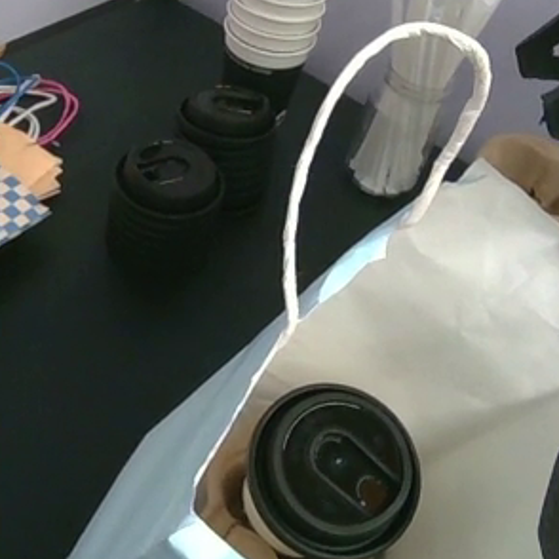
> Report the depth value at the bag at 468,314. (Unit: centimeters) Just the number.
36.1
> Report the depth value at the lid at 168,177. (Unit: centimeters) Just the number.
58.0
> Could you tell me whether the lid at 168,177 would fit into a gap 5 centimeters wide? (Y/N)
N.
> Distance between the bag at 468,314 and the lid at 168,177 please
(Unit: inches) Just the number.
11.1
